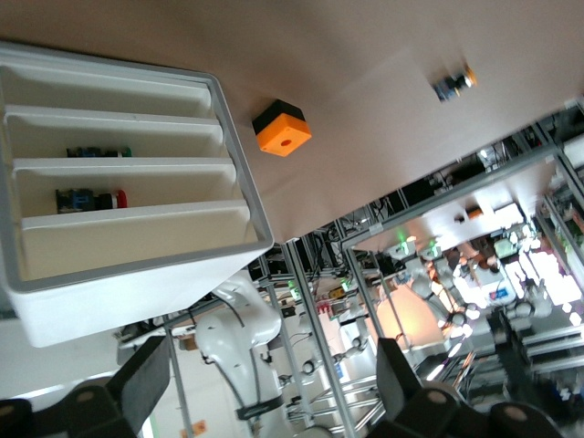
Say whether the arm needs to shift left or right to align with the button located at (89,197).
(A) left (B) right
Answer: (A) left
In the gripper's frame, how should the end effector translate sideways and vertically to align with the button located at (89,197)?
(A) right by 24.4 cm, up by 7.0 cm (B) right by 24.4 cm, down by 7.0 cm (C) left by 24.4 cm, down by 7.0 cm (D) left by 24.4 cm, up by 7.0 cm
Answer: (D) left by 24.4 cm, up by 7.0 cm
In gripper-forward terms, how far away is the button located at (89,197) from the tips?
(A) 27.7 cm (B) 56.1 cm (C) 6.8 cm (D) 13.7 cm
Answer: (A) 27.7 cm
